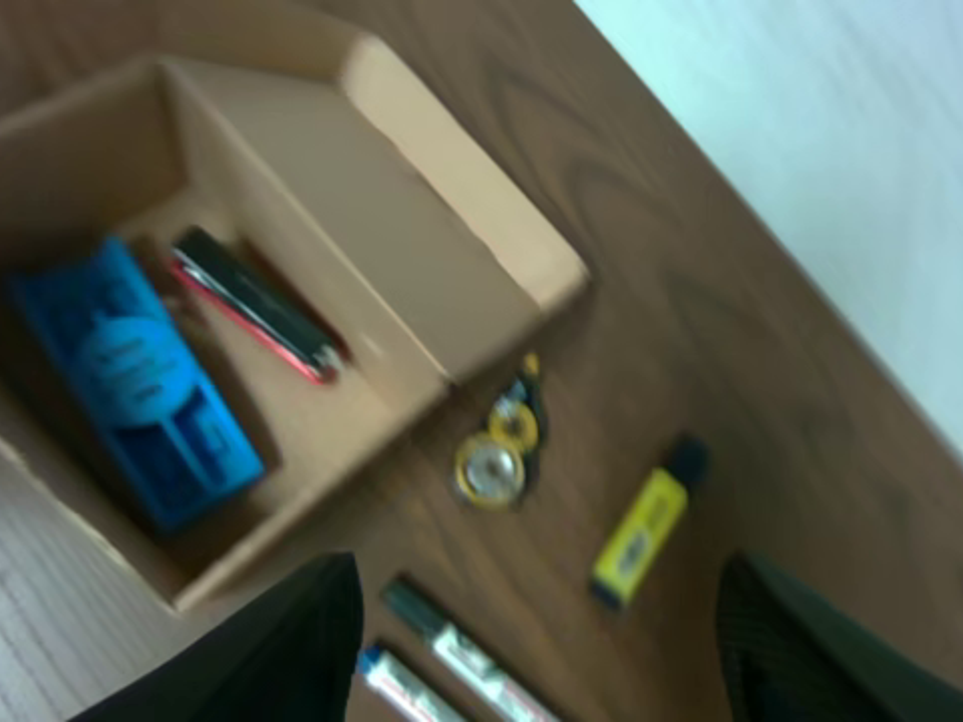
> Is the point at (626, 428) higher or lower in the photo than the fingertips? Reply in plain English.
The point at (626, 428) is higher in the photo.
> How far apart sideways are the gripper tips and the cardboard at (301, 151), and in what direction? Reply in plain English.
Maybe 11.6 cm to the left.
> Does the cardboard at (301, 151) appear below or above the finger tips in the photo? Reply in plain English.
The cardboard at (301, 151) appears above the finger tips in the photo.
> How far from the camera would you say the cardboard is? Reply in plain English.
Looks like 31.8 cm.
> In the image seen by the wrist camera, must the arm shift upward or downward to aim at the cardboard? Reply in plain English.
Up, in its own frame.
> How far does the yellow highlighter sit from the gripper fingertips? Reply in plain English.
Distance is 30.2 cm.
